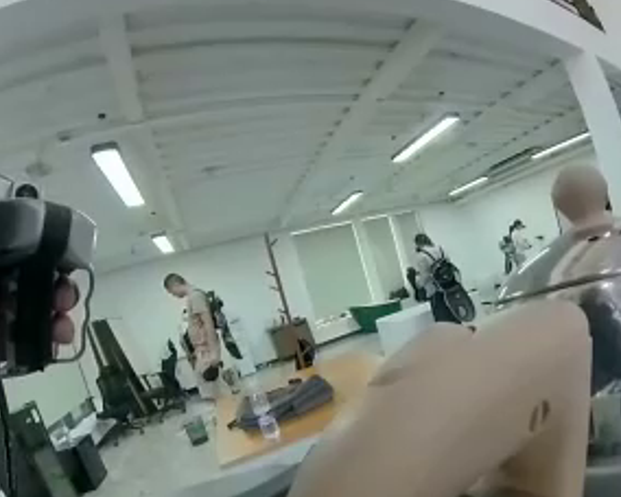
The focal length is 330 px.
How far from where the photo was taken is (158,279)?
208.56 inches

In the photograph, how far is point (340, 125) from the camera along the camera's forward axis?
11.137 feet

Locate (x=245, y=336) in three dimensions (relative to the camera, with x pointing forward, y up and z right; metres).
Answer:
(5.322, -1.407, -1.084)

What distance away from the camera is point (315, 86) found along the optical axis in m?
2.713

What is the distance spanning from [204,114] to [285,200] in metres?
2.402

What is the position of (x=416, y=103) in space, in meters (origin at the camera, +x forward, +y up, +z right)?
(3.265, 1.532, 1.048)

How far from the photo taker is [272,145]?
11.558 feet

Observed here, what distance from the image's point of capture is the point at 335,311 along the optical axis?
5.032 metres

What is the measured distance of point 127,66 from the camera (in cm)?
174.7

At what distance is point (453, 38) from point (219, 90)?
1.810 meters

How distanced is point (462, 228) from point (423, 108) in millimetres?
2409

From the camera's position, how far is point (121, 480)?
2905 mm

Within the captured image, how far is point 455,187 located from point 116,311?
5.724m

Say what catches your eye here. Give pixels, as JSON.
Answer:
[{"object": "small knob", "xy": [580, 202]}]

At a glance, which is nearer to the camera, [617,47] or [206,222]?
[617,47]

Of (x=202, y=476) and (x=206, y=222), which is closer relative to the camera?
(x=202, y=476)

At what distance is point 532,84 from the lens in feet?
9.945
